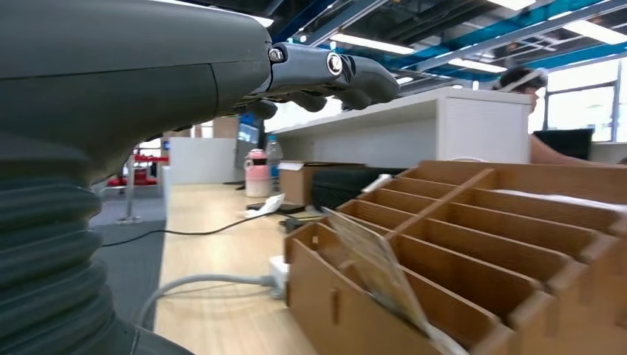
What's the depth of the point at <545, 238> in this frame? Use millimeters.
174 mm
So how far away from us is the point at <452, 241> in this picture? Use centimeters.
20.6 cm
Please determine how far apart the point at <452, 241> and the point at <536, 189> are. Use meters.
0.079 m
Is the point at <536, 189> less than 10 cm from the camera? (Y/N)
N
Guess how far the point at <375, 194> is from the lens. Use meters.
0.321 m
